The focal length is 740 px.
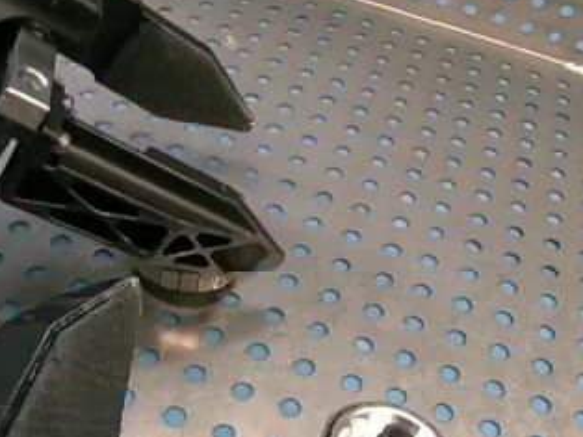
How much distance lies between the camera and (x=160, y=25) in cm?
22.9

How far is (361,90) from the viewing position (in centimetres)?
33.3

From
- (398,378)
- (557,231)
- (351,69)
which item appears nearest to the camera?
(398,378)

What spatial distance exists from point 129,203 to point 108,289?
0.101 m

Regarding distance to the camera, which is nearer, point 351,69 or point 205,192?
point 205,192

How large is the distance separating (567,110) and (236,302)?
20.4cm

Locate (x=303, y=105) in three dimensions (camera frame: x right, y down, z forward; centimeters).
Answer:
(0.5, -4.8, 31.7)

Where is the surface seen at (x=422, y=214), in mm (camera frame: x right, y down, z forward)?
(50, -1, 282)

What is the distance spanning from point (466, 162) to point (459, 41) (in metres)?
0.095

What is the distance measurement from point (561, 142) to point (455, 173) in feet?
0.210

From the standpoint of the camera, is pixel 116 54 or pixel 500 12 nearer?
pixel 116 54

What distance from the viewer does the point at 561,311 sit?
0.853ft

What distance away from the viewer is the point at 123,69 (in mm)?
236

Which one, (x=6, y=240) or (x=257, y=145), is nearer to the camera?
(x=6, y=240)

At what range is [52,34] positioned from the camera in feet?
0.571

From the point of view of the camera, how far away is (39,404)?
70 millimetres

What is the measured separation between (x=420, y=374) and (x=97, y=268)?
0.357ft

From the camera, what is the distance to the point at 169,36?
0.232 metres

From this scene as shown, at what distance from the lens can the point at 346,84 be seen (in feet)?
1.097

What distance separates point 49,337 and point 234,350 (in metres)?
0.150

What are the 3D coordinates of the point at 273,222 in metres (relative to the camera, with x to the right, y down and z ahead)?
(-0.006, 0.002, 0.266)

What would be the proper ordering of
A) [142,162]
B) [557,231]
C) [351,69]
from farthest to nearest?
[351,69] > [557,231] > [142,162]

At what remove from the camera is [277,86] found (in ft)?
1.063
